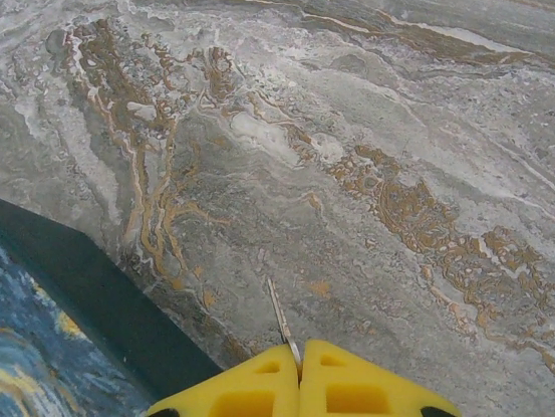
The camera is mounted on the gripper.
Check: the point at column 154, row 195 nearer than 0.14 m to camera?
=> no
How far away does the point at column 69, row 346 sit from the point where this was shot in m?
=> 0.101
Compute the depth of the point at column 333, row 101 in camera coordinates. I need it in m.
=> 0.190
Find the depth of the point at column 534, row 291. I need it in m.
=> 0.158
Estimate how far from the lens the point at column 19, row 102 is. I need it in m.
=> 0.204
